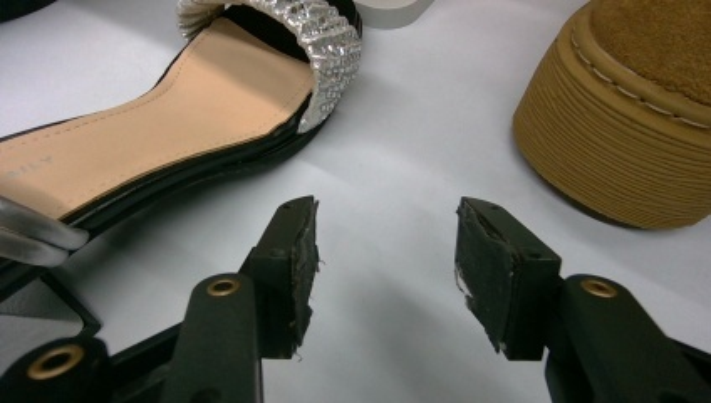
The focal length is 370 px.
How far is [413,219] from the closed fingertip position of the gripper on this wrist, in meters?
0.04

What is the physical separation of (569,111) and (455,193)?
0.05 m

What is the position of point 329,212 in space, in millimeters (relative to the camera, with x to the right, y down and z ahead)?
(-10, 4, 146)

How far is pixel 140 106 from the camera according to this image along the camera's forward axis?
13.9 cm

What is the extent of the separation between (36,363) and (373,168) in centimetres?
12.4

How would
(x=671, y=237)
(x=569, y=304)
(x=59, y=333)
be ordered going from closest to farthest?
(x=569, y=304), (x=59, y=333), (x=671, y=237)

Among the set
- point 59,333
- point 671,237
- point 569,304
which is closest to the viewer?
point 569,304

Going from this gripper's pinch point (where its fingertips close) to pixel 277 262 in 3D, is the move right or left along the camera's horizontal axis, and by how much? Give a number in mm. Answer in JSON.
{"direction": "left", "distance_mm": 24}

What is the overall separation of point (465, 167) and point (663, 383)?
0.12m

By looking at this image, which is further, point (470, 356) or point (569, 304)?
point (470, 356)

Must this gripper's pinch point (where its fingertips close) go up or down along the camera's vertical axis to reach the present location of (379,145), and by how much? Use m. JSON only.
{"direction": "up", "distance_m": 0.034}

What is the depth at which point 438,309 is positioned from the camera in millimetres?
125

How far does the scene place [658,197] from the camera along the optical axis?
0.397 feet

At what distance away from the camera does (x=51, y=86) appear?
188 mm

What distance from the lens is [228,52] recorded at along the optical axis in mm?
171

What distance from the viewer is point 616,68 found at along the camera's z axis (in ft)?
0.37

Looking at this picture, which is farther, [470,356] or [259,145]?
[259,145]

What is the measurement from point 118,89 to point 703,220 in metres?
0.27

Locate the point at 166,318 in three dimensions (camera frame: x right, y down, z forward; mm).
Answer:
(-65, 40, 125)

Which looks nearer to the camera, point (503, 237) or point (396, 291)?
point (503, 237)

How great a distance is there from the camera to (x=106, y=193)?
10.4cm

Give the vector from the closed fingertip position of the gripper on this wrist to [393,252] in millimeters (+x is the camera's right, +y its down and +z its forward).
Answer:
(6, 10, 24)

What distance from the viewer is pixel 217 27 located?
0.592 feet

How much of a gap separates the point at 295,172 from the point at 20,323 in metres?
0.10

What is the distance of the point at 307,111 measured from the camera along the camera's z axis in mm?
148

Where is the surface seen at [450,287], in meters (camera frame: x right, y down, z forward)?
(0.034, 0.030, 0.129)
